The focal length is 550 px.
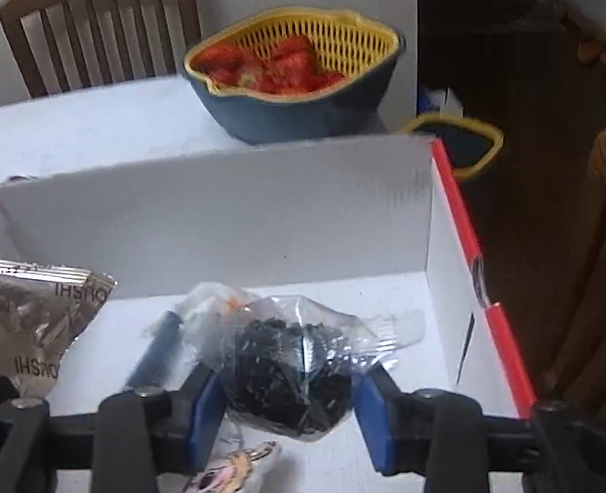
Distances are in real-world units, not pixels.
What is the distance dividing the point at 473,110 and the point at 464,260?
6.064ft

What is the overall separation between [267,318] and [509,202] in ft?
5.169

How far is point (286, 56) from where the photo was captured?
54.0 centimetres

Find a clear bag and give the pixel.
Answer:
(291, 363)

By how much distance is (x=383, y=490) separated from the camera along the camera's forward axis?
27.6 cm

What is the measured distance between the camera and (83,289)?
20.7 cm

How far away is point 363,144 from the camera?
31.3 cm

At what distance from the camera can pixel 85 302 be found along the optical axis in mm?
209

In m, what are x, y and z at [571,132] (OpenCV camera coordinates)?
(0.958, -0.400, 1.807)

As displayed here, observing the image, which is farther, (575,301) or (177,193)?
(575,301)

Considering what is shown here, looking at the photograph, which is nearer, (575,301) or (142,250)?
(142,250)

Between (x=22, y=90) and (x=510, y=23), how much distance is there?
2177 millimetres

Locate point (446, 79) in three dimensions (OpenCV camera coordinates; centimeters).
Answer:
(57.5, -66.2, 211.5)

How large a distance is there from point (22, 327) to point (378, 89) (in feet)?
1.207

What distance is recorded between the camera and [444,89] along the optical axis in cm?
207.3

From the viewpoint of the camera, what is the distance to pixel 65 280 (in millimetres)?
204

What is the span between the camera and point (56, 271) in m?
0.205
